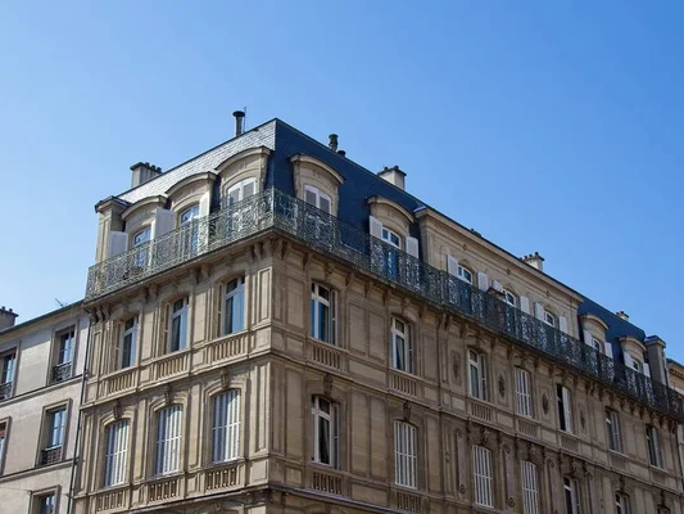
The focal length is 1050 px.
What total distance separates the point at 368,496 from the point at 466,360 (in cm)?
543

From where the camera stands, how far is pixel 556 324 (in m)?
30.8

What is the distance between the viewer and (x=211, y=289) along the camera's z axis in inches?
881

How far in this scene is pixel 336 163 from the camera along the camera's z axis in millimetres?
24953

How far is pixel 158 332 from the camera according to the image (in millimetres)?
23069

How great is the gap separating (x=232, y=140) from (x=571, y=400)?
1208 centimetres

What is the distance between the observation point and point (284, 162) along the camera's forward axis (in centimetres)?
2318

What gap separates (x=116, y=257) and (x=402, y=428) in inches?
308

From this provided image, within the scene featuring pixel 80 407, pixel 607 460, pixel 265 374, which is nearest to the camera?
pixel 265 374

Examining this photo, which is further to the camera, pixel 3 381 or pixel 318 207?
pixel 3 381

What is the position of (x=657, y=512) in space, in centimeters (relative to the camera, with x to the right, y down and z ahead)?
(948, 765, 3163)

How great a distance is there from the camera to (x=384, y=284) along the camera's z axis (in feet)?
77.8

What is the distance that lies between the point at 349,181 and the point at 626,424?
497 inches

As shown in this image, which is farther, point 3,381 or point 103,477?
point 3,381

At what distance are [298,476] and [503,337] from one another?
8.59 metres

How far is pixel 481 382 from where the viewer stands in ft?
85.7

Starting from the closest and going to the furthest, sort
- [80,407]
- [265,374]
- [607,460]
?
[265,374], [80,407], [607,460]

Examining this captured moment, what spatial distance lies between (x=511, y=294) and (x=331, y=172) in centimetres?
796

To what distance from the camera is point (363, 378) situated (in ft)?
73.7

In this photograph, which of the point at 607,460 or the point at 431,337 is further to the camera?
the point at 607,460

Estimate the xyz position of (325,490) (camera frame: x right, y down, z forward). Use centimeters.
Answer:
(-33, 457, 2062)

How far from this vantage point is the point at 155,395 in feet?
73.6

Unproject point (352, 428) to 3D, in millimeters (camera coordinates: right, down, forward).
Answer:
(212, 3545, 21738)
